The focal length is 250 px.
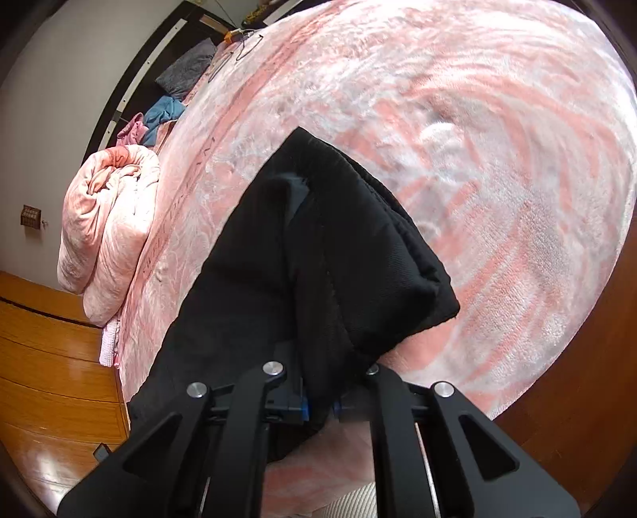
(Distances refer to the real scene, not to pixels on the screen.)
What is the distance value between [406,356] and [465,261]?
0.185 feet

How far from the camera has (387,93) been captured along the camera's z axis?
0.17 meters

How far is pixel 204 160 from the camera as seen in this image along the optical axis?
1.344 ft

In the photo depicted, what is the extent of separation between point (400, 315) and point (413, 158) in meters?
0.11

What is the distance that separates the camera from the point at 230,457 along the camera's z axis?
40 mm

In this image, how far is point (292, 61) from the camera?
31.4cm

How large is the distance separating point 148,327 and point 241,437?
52.2 cm

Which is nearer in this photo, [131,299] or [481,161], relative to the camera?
[481,161]

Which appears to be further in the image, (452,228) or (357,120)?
(357,120)

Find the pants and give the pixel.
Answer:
(311, 271)

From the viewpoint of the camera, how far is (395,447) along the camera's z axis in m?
0.04

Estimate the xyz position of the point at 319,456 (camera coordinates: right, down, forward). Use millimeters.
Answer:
(0, 129, 124)

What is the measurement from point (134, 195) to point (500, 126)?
3.103 feet

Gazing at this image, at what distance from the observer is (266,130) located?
27.9 cm

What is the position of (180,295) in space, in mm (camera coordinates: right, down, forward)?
(-215, 52, 330)

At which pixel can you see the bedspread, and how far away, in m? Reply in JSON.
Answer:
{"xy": [497, 199], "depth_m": 0.101}

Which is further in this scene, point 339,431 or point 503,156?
point 339,431

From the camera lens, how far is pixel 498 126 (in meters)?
0.10

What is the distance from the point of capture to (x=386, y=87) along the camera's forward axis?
0.17 metres
